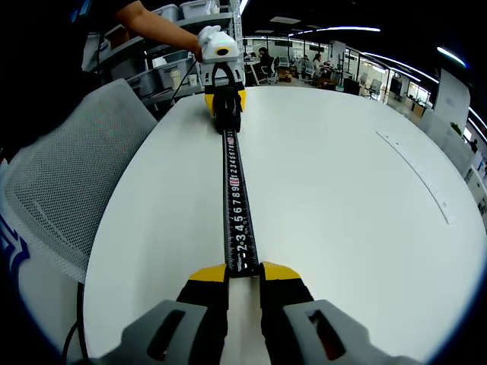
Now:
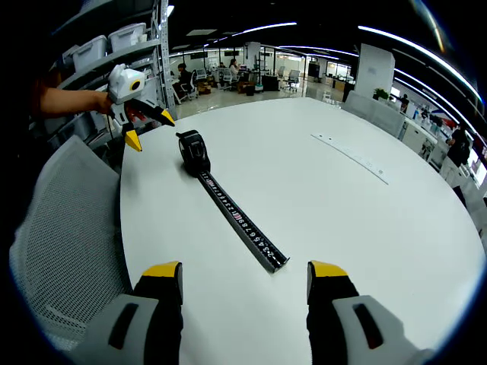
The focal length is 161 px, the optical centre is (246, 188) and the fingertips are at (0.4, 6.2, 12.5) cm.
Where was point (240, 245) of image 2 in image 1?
[218, 218]
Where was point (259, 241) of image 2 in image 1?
[240, 223]
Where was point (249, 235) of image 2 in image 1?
[233, 210]
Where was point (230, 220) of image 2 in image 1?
[224, 184]
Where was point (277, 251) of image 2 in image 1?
[252, 246]
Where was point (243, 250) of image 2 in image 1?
[218, 225]
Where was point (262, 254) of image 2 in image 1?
[231, 241]
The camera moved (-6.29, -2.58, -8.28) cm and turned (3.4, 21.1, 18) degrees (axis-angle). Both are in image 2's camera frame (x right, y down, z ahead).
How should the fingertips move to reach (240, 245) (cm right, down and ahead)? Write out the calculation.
Same point in image 1: (218, 218)
Lens distortion: small
Without the rotation = (218, 218) rotated by (-3.4, -21.1, -18) degrees = (164, 251)
Parallax in x = 164 − 240 = -76 px
Pixels from centre = 164 − 246 = -82 px
Depth = (focal length × move right − pixels from centre × move ahead) / parallax = (161 × (-6.29) − (-82) × (-8.28)) / (-76) = (-1012.69 − 678.96) / (-76) = -1691.65 / (-76) = 22.3 cm
Right of the camera ≈ -0.9 cm
Down from the camera ≈ 8.4 cm
From the fingertips = (right, down, depth) − fingertips = (-0.9, 8.4, 22.3) − (0.4, 6.2, 12.5) = (-1.3, 2.2, 9.8) cm
Between the fingers? no
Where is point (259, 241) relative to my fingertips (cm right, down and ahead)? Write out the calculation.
Same point in image 1: (240, 223)
Lens distortion: small
Without the rotation = (240, 223) rotated by (-3.4, -21.1, -18) degrees = (192, 246)
Parallax in x = 192 − 259 = -67 px
Pixels from centre = 192 − 246 = -54 px
Depth = (focal length × move right − pixels from centre × move ahead) / parallax = (161 × (-6.29) − (-54) × (-8.28)) / (-67) = (-1012.69 − 447.12) / (-67) = -1459.81 / (-67) = 21.8 cm
Right of the camera ≈ 1.9 cm
Down from the camera ≈ 7.5 cm
From the fingertips = (right, down, depth) − fingertips = (1.9, 7.5, 21.8) − (0.4, 6.2, 12.5) = (1.5, 1.3, 9.3) cm
Between the fingers? no
